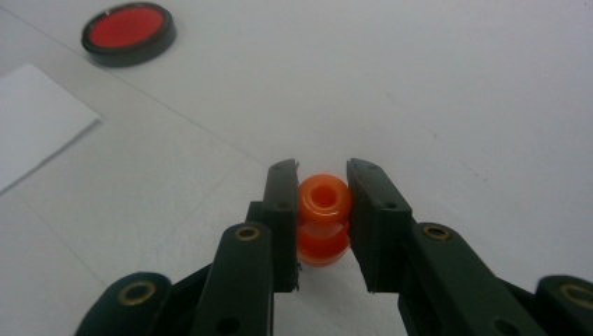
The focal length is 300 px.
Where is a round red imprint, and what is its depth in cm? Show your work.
Location: (130, 24)
Edges: (90, 34), (163, 20)
Span in pixels = √((163 − 90)² + (34 − 20)²) = 74 px
True span ≈ 5.5 cm
Depth = focal length × true span ÷ span in pixels = 300 × 5.5 ÷ 74 = 22.3 cm
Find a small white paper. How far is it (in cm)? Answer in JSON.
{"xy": [46, 116], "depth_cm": 19.6}
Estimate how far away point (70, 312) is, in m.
0.13
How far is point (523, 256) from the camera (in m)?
0.13
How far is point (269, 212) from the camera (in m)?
0.07
